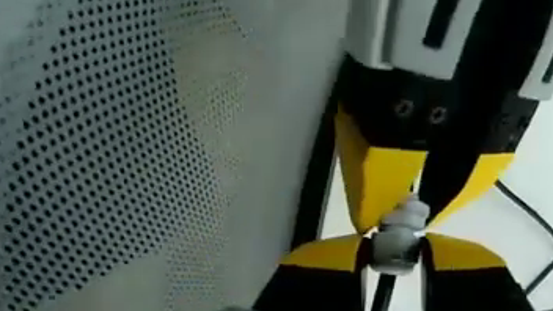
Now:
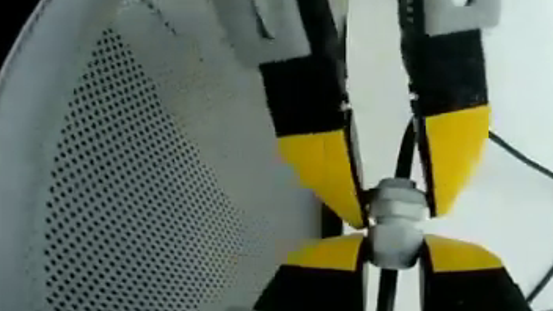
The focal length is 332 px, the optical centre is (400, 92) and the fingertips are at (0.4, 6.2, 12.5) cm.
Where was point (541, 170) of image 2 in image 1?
[519, 203]
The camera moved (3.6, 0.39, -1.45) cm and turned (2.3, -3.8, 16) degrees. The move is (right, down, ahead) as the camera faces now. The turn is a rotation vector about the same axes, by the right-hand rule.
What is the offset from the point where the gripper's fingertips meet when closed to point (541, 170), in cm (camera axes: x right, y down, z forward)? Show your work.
Same point in image 1: (519, 203)
Lens distortion: too large to triangulate
Depth ≈ 32.8 cm
Right of the camera ≈ 15.1 cm
Down from the camera ≈ 8.4 cm
From the fingertips = (right, down, depth) − fingertips = (15.1, 8.4, 32.8) − (0.4, 6.2, 12.5) = (14.7, 2.2, 20.3) cm
Between the fingers? no
